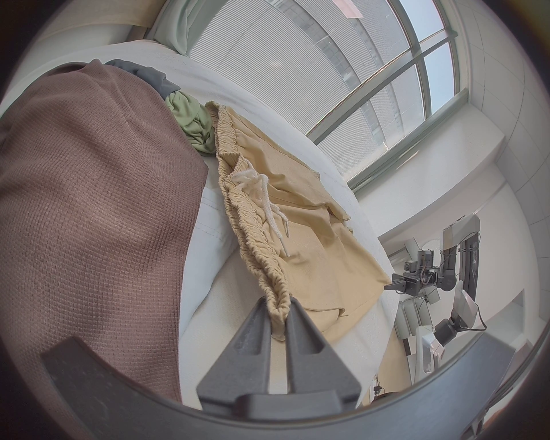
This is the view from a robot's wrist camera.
So which is further, pixel [317, 125] or pixel [335, 224]? Reply in plain English.
When pixel [317, 125] and pixel [335, 224] are compared by camera distance, the farther is pixel [317, 125].
Which is the closer of the two, pixel [337, 137] or pixel [291, 108]? Reply in plain English.
Of pixel [337, 137] and pixel [291, 108], the shallower in depth is pixel [291, 108].
how much further back is pixel [365, 136] compared to pixel [158, 115]
A rough figure will do. Reply in plain English.
Relative to the camera, pixel [365, 136] is deeper than pixel [158, 115] by 129 centimetres.
